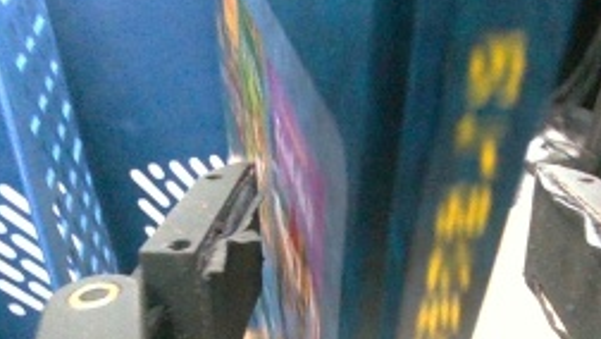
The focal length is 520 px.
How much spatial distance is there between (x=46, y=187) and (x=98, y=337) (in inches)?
5.35

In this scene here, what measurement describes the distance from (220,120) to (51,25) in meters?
0.087

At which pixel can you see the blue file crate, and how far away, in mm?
(36, 103), 198 mm

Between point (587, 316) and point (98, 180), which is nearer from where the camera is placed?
point (587, 316)

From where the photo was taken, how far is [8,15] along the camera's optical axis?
0.610 ft

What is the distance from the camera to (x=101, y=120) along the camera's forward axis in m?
0.274

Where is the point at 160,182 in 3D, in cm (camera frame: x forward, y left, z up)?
(30.0, 7.7, -0.8)

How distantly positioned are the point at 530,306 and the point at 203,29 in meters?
0.299

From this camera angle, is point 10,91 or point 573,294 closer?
point 573,294

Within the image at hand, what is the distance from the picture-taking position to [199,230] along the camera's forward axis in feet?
0.275

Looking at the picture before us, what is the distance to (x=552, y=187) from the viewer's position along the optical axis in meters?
0.095

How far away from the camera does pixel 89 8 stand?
9.73 inches

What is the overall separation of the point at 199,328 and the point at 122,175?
0.229 m

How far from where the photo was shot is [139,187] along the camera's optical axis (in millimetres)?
298

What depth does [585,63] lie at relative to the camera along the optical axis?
1598mm

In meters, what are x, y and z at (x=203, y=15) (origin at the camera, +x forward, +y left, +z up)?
(0.261, 0.045, 0.073)

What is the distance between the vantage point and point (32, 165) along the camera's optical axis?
175 mm

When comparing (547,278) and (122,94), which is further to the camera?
(122,94)
